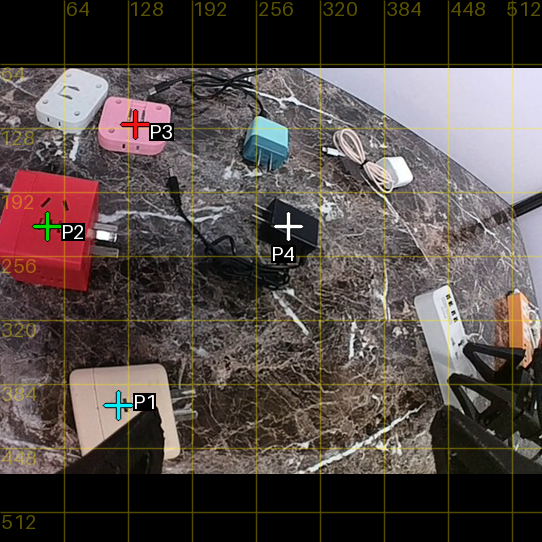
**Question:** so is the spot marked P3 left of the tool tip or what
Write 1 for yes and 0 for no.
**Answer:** 1

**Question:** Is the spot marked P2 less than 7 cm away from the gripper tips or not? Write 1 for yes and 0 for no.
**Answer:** 0

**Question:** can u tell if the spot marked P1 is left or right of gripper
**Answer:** Left

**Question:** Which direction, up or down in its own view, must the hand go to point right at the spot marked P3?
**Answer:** Up

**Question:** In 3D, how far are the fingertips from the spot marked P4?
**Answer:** 20.7 cm

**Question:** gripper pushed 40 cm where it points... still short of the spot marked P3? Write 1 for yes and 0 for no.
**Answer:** 0

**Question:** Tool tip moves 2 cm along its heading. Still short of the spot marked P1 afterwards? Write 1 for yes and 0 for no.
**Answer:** 1

